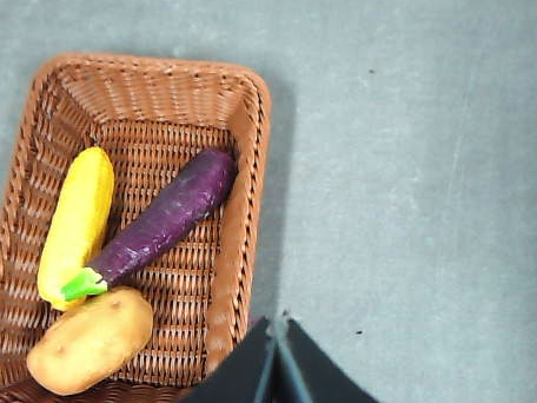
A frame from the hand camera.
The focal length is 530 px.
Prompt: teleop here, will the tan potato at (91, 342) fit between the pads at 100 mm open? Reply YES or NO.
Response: YES.

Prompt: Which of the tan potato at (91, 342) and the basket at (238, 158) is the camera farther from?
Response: The basket is further.

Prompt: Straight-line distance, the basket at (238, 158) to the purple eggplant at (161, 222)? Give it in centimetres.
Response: Around 8.8 cm.

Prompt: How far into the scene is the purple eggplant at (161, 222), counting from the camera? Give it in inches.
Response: 15.8 in, roughly.

